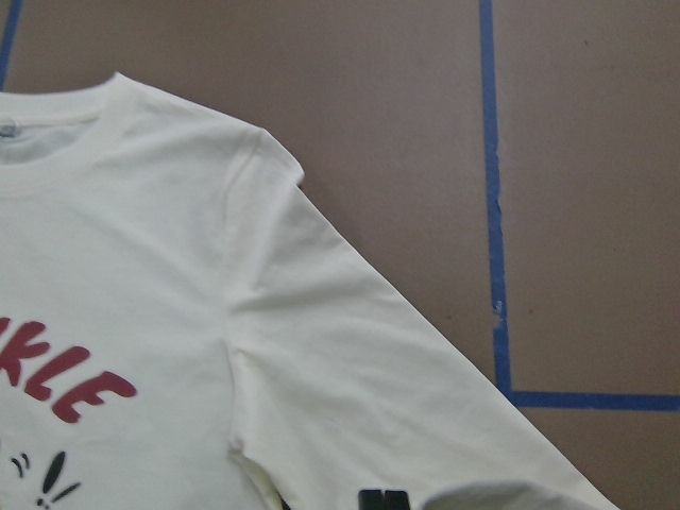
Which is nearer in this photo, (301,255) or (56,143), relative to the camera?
(301,255)

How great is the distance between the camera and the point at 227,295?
347 millimetres

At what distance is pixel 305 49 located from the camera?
1.296 ft

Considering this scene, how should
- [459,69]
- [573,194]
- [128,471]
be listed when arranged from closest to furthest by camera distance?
[128,471] < [573,194] < [459,69]

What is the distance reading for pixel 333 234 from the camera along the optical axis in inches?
13.97

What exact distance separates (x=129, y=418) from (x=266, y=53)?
0.291 m

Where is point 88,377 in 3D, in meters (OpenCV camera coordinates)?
(-0.173, 0.085, 0.337)

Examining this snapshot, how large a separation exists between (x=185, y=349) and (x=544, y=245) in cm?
25.9

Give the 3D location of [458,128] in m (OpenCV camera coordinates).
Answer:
(0.088, -0.094, 0.369)

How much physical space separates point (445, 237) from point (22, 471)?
0.327 metres

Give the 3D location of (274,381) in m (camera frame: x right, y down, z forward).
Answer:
(-0.045, 0.087, 0.331)

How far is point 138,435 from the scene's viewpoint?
32.1cm

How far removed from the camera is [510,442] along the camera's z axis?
1.025 ft

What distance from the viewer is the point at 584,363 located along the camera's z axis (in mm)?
322

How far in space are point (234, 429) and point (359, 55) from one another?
0.963 feet

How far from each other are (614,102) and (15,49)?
0.487 meters

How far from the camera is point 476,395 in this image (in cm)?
32.1

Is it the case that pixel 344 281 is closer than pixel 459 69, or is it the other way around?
pixel 344 281

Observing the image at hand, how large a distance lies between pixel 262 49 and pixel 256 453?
0.305 meters

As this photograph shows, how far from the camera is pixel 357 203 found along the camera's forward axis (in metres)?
0.360

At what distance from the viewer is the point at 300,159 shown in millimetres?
372

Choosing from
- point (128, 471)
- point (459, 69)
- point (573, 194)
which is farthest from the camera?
point (459, 69)

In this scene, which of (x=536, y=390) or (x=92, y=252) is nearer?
(x=536, y=390)
